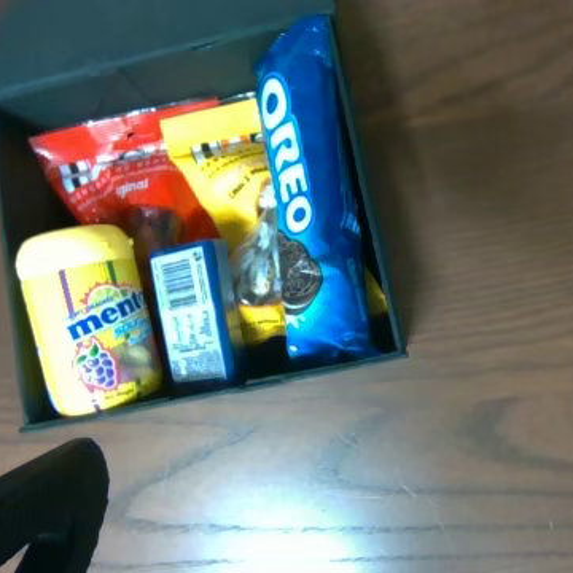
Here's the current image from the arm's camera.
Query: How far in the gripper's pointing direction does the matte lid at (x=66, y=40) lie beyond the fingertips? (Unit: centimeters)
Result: Approx. 23.7 cm.
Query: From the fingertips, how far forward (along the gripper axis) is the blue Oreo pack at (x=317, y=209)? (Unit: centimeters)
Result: Approx. 16.8 cm.
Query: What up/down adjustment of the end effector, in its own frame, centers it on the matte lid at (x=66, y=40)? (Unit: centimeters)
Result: 7.6 cm up.
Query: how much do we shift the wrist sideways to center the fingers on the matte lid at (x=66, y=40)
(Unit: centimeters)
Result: 15.7 cm left.
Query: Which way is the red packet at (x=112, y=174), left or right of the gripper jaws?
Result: Left.
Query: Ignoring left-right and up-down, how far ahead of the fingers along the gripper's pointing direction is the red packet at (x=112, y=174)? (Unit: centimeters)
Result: Approx. 22.9 cm.
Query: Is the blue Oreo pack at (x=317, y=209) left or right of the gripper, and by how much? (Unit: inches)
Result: 0.7 in left.
